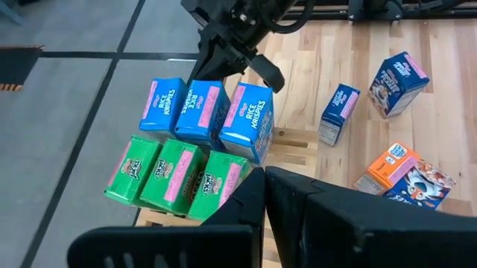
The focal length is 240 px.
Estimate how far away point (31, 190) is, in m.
1.68
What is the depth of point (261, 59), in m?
0.28
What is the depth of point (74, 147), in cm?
174.7
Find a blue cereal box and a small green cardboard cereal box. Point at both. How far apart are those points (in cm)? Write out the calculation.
Blue cereal box: at (247, 129), depth ≈ 25.5 cm
Small green cardboard cereal box: at (135, 166), depth ≈ 26.3 cm
Gap across the image ≈ 12.9 cm
Depth gap = 26.3 − 25.5 = 0.8 cm
Total distance = √(gap across the image² + depth gap²) = √(12.9² + 0.8²) = 12.9 cm
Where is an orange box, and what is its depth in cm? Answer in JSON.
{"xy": [421, 181], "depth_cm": 42.3}
